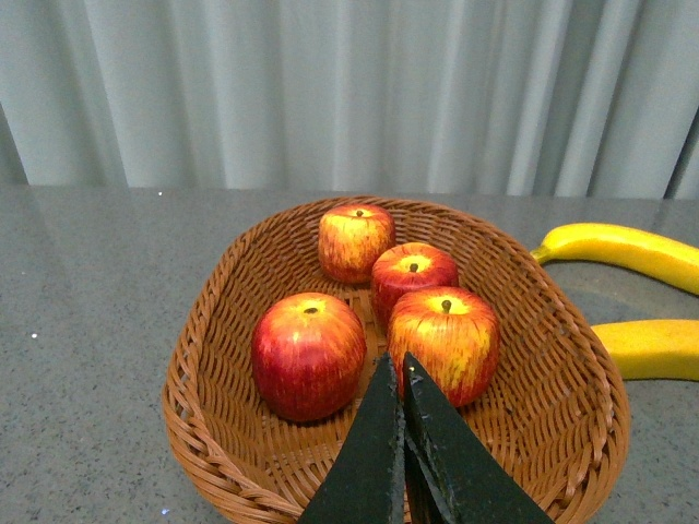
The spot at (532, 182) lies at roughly 66 cm from the camera.
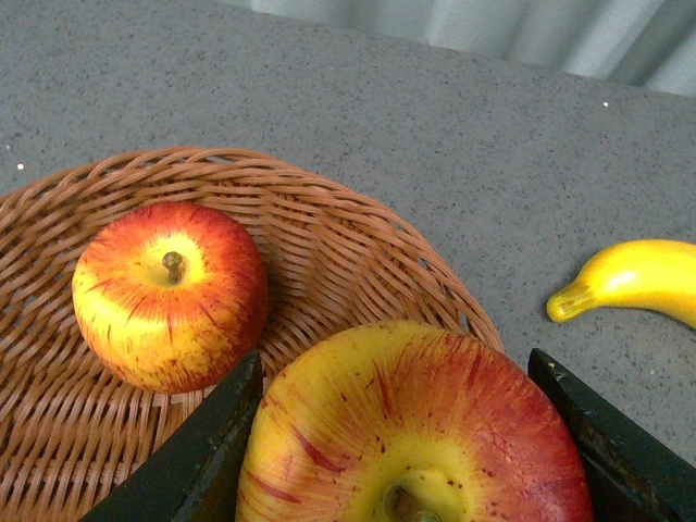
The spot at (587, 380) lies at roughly 24 cm from the camera.
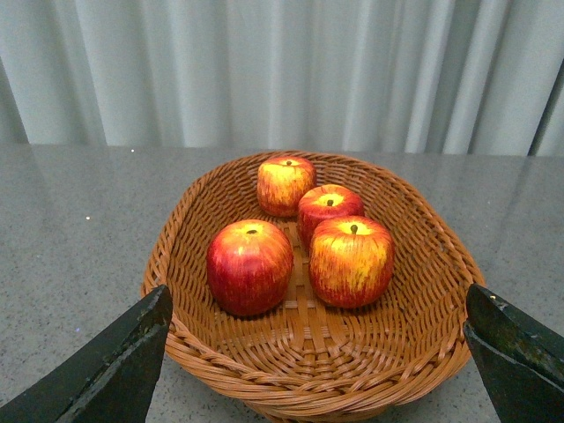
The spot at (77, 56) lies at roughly 63 cm from the camera.
